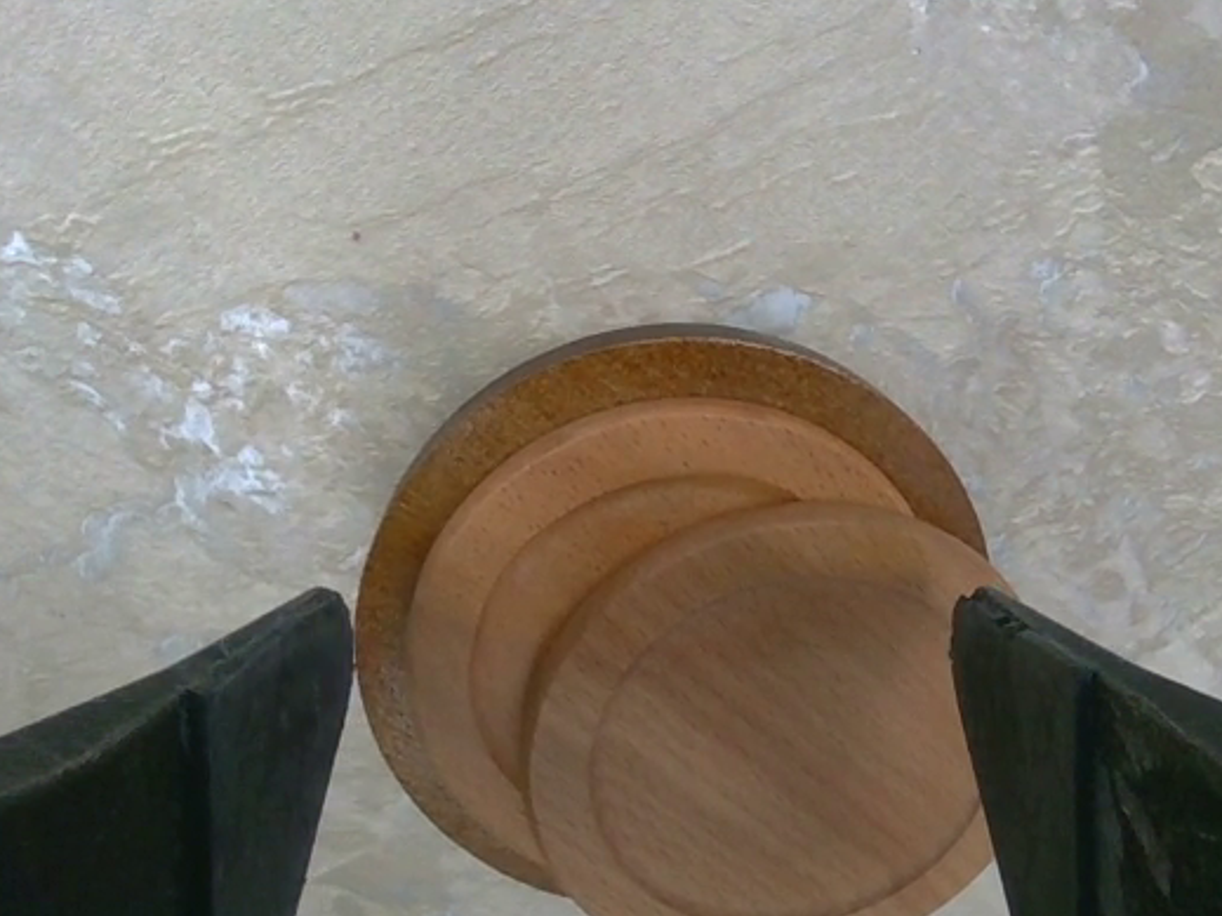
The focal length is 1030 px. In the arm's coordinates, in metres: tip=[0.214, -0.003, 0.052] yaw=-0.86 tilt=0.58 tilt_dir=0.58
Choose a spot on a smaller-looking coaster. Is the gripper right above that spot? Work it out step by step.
Smaller-looking coaster: pixel (756, 811)
Spot straight below the gripper: (650, 606)
Error right in the picture: about 0.017 m
Error up in the picture: about -0.037 m
Picture right, in the arm's axes = (cos(yaw), sin(yaw)) = (cos(-0.86), sin(-0.86)) = (0.652, -0.758)
Picture up, in the arm's axes = (-sin(yaw), cos(yaw)) = (0.758, 0.652)
Move = error right * picture right + error up * picture up = 0.017 * (0.652, -0.758) + (-0.037) * (0.758, 0.652) = (-0.017, -0.037) m
Goal = tip + move = (0.214, -0.003) + (-0.017, -0.037) = (0.197, -0.040) m
Distance to move = sqrt((-0.017)^2 + (-0.037)^2) = 0.041 m
Lined up (within 0.02 m)? 0.041 >= 0.02, so no
